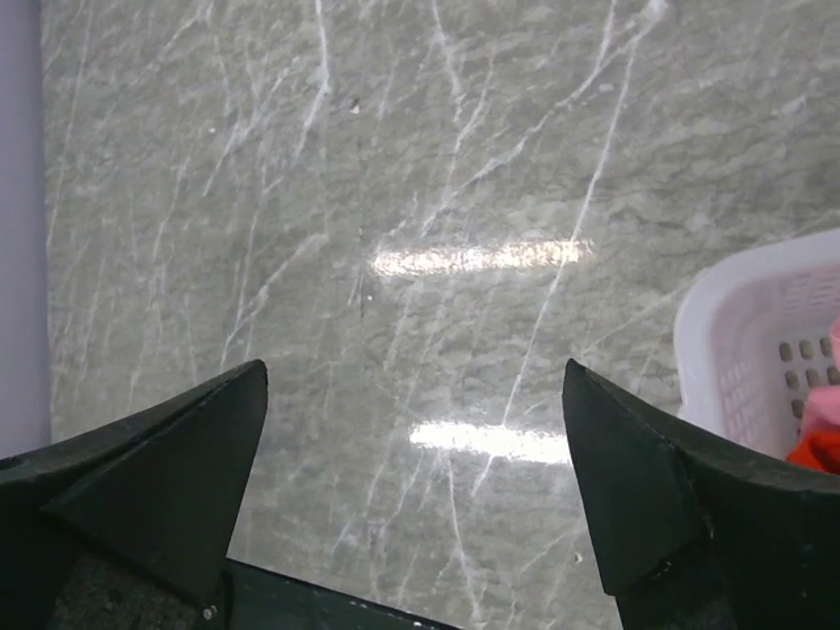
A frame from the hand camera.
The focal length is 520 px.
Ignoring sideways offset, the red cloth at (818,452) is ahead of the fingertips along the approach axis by 3.0 cm.
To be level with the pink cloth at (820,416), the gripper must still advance 4.8 cm.
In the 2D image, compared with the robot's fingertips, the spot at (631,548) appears lower.
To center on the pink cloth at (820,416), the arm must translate right.
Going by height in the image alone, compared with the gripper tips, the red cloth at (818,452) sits lower.
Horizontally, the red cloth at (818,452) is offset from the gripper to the right.
